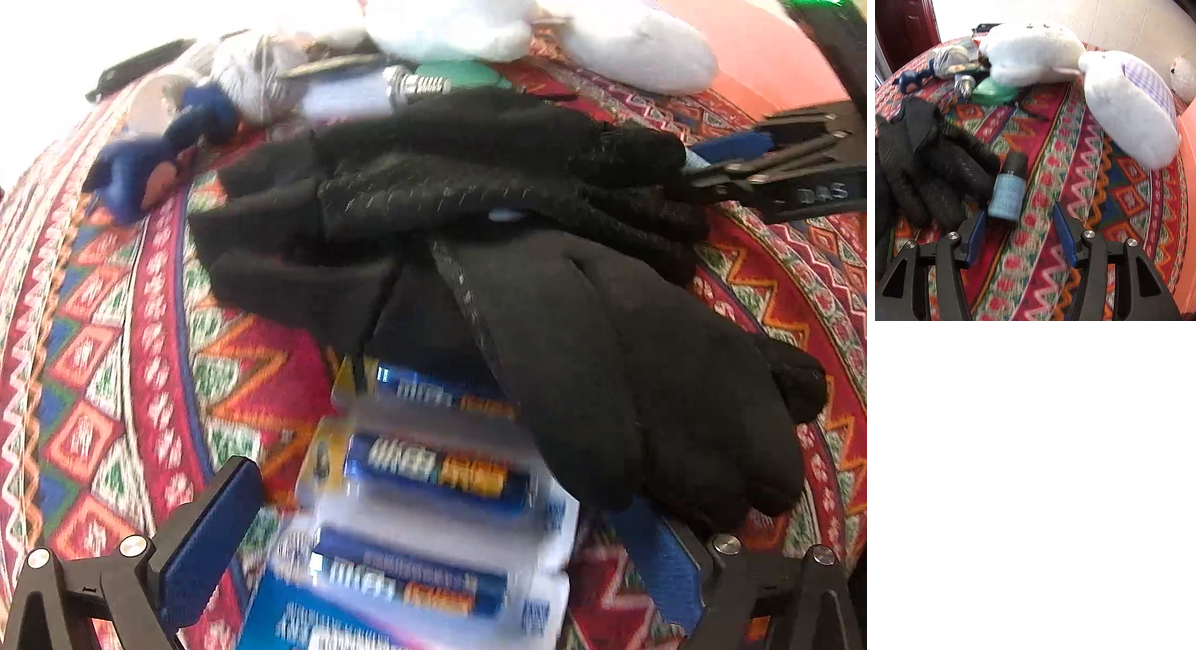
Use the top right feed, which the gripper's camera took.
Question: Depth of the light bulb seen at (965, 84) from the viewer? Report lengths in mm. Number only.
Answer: 170

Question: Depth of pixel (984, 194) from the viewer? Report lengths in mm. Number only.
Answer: 106

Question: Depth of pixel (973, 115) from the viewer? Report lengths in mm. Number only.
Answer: 190

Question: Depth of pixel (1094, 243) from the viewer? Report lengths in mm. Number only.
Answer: 70

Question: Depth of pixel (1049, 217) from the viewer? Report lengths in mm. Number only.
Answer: 132

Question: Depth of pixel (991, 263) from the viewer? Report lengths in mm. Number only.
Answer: 105

